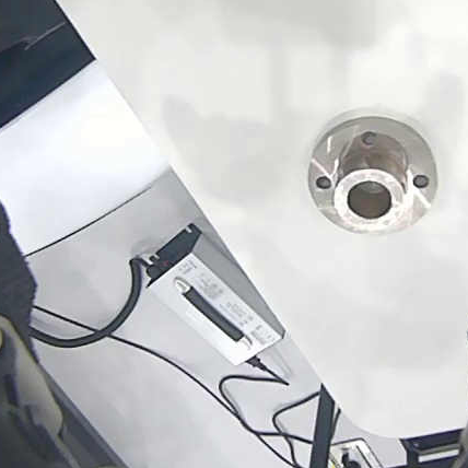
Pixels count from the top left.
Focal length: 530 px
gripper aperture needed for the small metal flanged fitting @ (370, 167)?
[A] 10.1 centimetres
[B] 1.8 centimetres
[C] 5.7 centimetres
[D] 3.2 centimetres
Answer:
[C]
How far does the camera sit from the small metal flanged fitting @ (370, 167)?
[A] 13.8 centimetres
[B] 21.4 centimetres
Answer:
[B]
